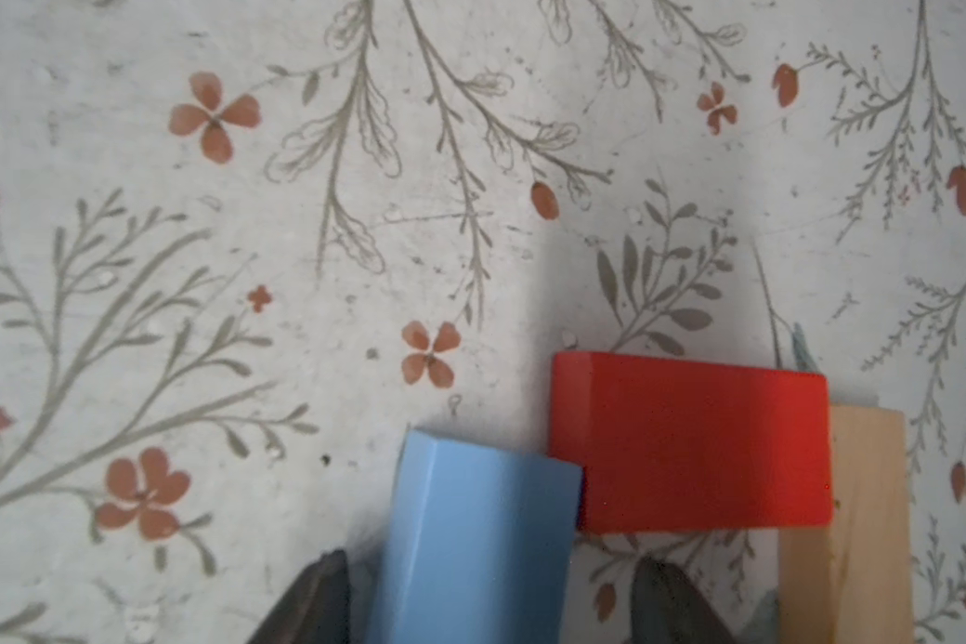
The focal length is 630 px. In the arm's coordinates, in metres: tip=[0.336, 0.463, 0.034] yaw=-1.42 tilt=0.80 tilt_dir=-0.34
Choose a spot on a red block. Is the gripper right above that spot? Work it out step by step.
Red block: pixel (691, 451)
Going straight down, the gripper lands at: (494, 591)
Error right in the image: about 0.041 m
Error up in the image: about 0.018 m
Image right, in the arm's axes = (cos(yaw), sin(yaw)) = (cos(-1.42), sin(-1.42)) = (0.150, -0.989)
Image up, in the arm's axes = (-sin(yaw), cos(yaw)) = (0.989, 0.150)
Move = error right * image right + error up * image up = 0.041 * (0.150, -0.989) + 0.018 * (0.989, 0.150) = (0.024, -0.038) m
New position = tip + move = (0.336, 0.463) + (0.024, -0.038) = (0.360, 0.425) m
Distance to move = sqrt(0.024^2 + (-0.038)^2) = 0.045 m
Lined up (within 0.02 m)? 0.045 >= 0.02, so no
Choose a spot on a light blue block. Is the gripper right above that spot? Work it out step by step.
Light blue block: pixel (473, 561)
Going straight down, the gripper lands at: (494, 591)
Error right in the image: about -0.004 m
Error up in the image: about 0.004 m
Image right, in the arm's axes = (cos(yaw), sin(yaw)) = (cos(-1.42), sin(-1.42)) = (0.150, -0.989)
Image up, in the arm's axes = (-sin(yaw), cos(yaw)) = (0.989, 0.150)
Move = error right * image right + error up * image up = -0.004 * (0.150, -0.989) + 0.004 * (0.989, 0.150) = (0.003, 0.005) m
New position = tip + move = (0.336, 0.463) + (0.003, 0.005) = (0.339, 0.468) m
Distance to move = sqrt(0.003^2 + 0.005^2) = 0.006 m
Lined up (within 0.02 m)? 0.006 < 0.02, so yes
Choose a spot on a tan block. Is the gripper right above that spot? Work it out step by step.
Tan block: pixel (860, 561)
Going straight down, the gripper lands at: (494, 591)
Error right in the image: about 0.085 m
Error up in the image: about -0.005 m (measured parallel to the ground, though from here the point appears above the landing spot)
Image right, in the arm's axes = (cos(yaw), sin(yaw)) = (cos(-1.42), sin(-1.42)) = (0.150, -0.989)
Image up, in the arm's axes = (-sin(yaw), cos(yaw)) = (0.989, 0.150)
Move = error right * image right + error up * image up = 0.085 * (0.150, -0.989) + (-0.005) * (0.989, 0.150) = (0.008, -0.085) m
New position = tip + move = (0.336, 0.463) + (0.008, -0.085) = (0.344, 0.378) m
Distance to move = sqrt(0.008^2 + (-0.085)^2) = 0.085 m
Lined up (within 0.02 m)? 0.085 >= 0.02, so no
